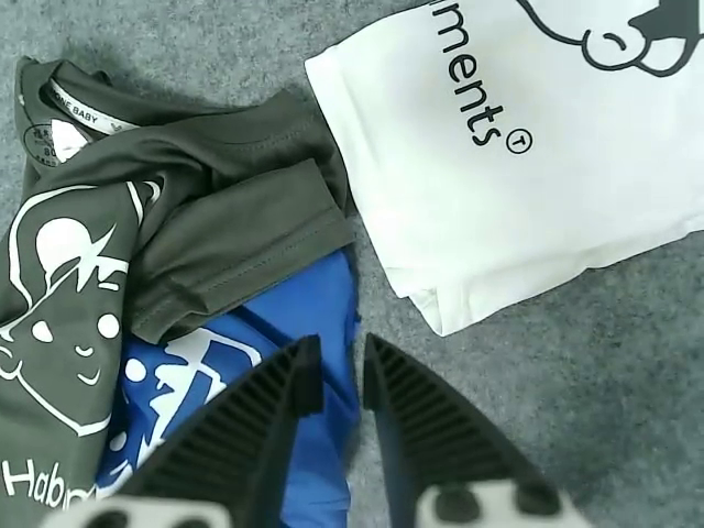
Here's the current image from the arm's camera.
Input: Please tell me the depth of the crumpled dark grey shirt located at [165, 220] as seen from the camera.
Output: About 23.6 centimetres.
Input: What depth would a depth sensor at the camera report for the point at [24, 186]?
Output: About 26.1 centimetres.
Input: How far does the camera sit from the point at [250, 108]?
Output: About 25.1 centimetres.
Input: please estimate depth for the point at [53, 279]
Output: About 25.2 centimetres.
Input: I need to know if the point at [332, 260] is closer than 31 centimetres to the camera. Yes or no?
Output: Yes.
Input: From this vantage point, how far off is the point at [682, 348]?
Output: About 24.6 centimetres.
